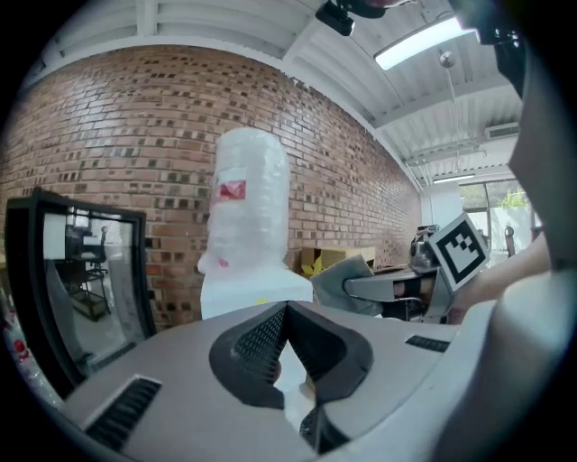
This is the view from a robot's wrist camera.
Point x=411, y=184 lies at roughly 2725 millimeters from the camera.
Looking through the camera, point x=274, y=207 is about 382 millimeters away.
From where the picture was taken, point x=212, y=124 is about 560 millimeters away.
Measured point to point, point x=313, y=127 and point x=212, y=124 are 746 millimeters apart.
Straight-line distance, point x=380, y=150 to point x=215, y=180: 2324 millimeters.
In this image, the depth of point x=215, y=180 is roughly 354 millimeters.
